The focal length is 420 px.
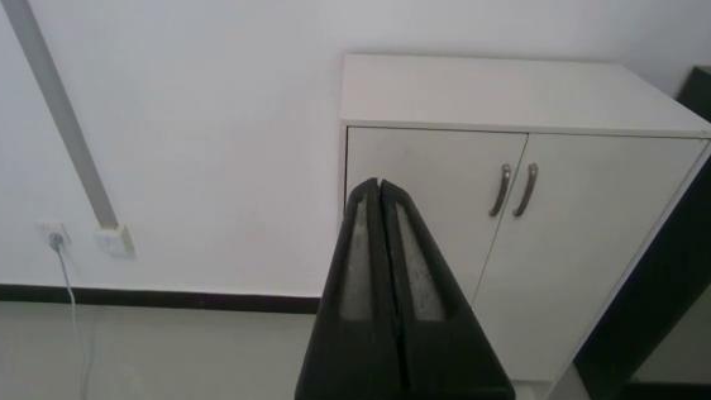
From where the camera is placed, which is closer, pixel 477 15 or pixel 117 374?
pixel 477 15

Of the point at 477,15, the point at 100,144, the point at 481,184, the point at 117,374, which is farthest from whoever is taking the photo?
the point at 117,374

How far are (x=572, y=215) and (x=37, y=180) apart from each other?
3.301 ft

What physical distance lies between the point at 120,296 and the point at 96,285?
0.215ft

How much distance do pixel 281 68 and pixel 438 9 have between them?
0.894 ft

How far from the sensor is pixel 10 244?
37.78 inches

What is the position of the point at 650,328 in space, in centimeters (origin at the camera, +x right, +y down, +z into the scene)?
(54.5, 23.7, 76.4)

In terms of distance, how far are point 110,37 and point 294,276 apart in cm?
62.9

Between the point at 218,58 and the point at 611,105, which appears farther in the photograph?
the point at 218,58

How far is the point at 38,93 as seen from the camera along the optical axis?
2.391 ft

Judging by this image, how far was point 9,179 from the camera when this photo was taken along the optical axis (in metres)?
0.845

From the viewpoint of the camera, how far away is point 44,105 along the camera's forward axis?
744 millimetres

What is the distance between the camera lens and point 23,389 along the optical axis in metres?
0.923

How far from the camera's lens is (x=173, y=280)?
3.382 feet

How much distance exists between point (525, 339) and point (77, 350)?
1.039m

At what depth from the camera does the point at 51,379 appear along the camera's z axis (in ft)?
3.093

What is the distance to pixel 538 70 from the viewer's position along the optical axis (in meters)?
0.660

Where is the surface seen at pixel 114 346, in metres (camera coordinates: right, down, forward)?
(-0.605, 0.367, 1.008)

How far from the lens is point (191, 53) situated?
0.695 metres

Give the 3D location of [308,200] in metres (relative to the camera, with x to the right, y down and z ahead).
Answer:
(-0.101, 0.002, 0.883)

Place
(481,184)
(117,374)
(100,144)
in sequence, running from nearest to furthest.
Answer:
(481,184)
(100,144)
(117,374)

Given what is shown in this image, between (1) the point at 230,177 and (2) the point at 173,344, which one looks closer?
(1) the point at 230,177

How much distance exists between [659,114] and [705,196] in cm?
23.4
